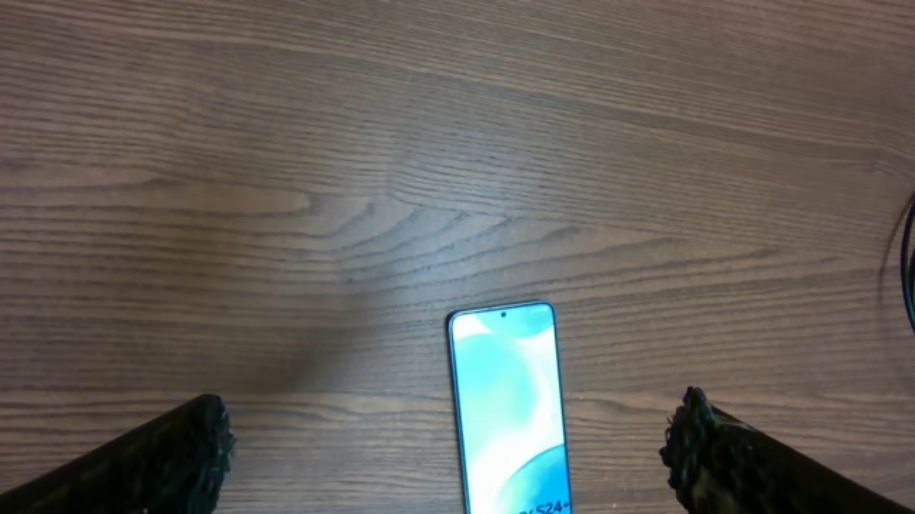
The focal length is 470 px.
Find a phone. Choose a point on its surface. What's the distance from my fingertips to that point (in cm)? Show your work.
Where the fingertips would meet: at (453, 421), depth ≈ 9.5 cm
Phone: at (503, 340), depth ≈ 30.9 cm
Forward = object depth - fingertip depth = 30.9 - 9.5 = 21.4 cm
Right of the fingertips ≈ 3.1 cm
Down from the fingertips ≈ 2.2 cm
Total distance = √(forward² + right² + down²) = √(21.4² + 3.1² + 2.2²) = 21.7 cm
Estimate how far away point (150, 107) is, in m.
0.264
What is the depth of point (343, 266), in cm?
29.2
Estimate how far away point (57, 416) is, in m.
0.251
